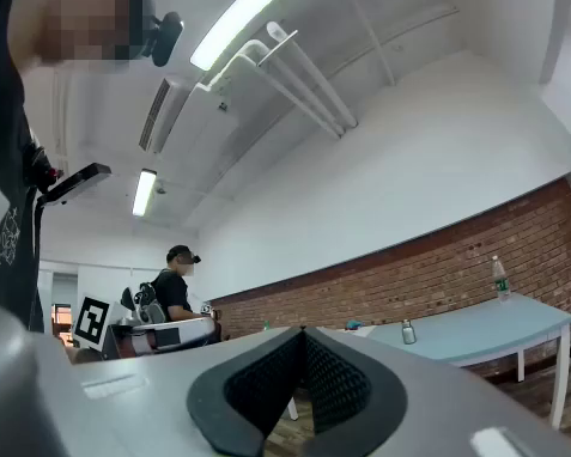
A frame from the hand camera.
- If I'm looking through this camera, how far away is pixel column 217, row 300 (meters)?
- 3.471 meters
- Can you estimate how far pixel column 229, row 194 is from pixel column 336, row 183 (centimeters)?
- 210.3 centimeters
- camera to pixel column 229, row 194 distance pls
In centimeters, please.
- 323.1 centimeters
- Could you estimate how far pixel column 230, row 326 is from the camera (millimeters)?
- 3024 millimeters
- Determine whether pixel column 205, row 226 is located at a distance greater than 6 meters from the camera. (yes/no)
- no
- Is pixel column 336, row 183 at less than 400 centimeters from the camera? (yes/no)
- yes
